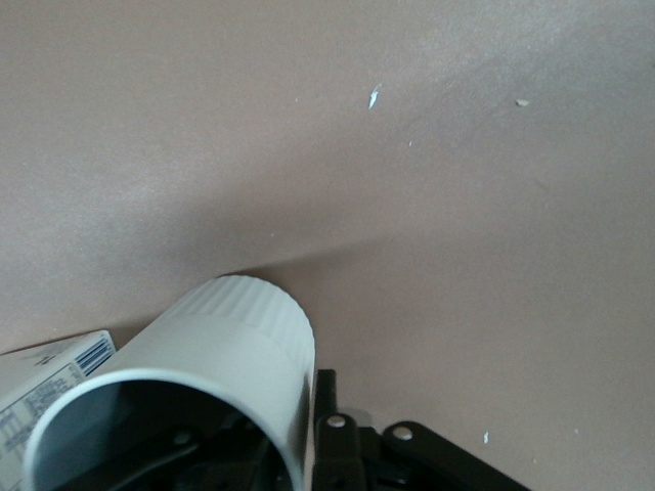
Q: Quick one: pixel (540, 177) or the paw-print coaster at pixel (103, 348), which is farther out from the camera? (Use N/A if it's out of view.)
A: N/A
